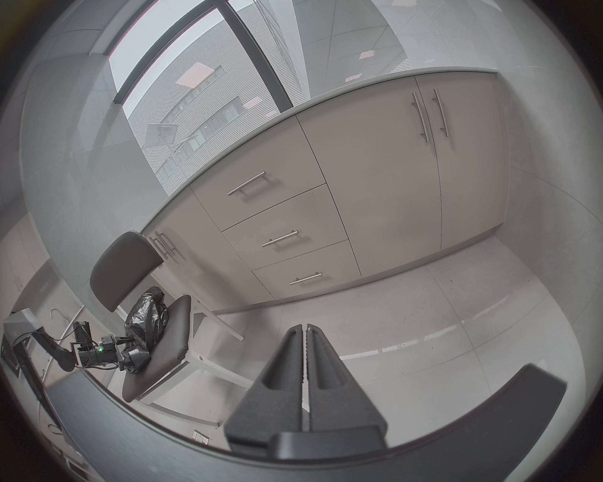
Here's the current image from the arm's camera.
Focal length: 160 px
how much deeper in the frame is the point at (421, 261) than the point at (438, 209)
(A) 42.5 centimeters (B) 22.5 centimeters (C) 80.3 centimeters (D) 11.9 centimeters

B

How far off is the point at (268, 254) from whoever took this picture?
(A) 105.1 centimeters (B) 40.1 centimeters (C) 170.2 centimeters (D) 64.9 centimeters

D

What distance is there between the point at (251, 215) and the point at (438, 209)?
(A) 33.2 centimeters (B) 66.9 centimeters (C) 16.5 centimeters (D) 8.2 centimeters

B

